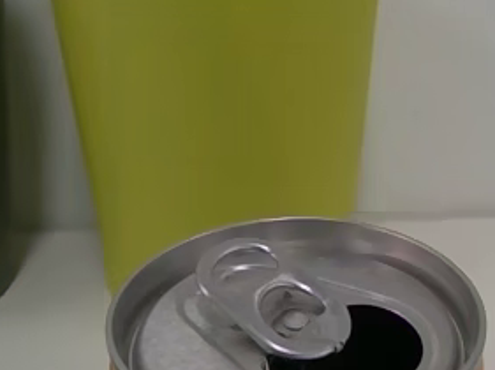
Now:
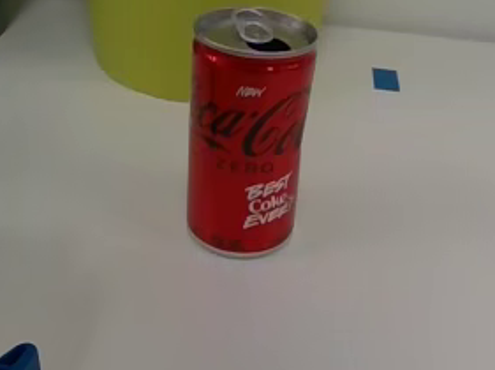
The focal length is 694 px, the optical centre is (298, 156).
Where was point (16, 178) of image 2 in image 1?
out of view
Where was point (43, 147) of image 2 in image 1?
out of view
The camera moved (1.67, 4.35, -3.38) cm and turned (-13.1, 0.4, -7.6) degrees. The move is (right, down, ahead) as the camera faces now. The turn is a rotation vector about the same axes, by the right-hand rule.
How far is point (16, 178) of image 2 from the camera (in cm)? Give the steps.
Match in image 1: out of view, so can't triangulate
Depth ≈ 35.7 cm
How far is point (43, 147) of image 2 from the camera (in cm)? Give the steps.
Match in image 1: out of view, so can't triangulate
Depth ≈ 38.5 cm
